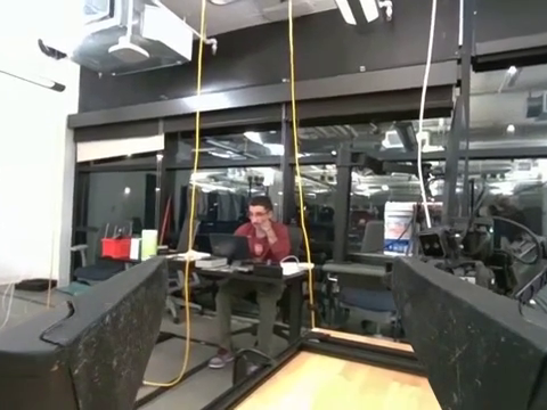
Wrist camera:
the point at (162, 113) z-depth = 436.9 centimeters.
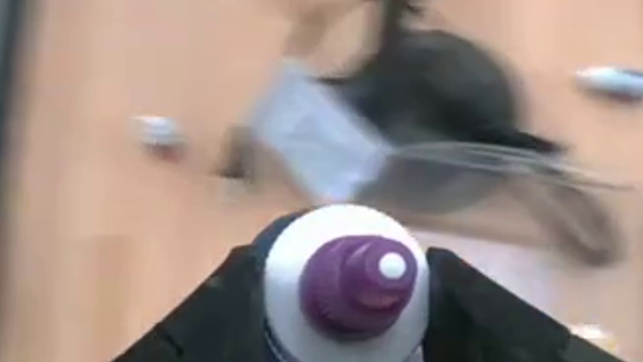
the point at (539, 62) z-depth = 48.7 centimeters.
